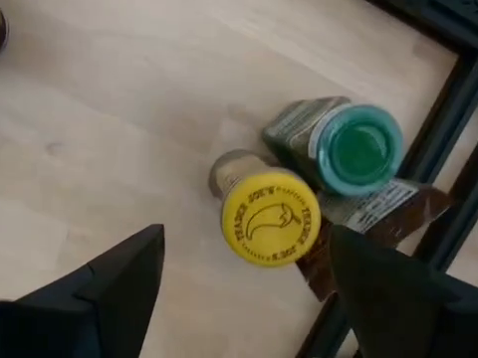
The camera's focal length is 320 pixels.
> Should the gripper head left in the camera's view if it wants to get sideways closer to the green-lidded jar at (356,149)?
No.
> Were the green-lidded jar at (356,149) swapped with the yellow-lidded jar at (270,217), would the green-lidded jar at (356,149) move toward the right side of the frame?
No.
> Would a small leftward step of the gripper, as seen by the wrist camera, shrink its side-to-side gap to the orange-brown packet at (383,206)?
No.
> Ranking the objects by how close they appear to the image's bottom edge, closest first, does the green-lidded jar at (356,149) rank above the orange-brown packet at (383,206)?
No.
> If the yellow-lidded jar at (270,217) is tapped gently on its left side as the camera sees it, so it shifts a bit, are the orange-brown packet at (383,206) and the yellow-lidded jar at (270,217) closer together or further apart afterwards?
Closer together.
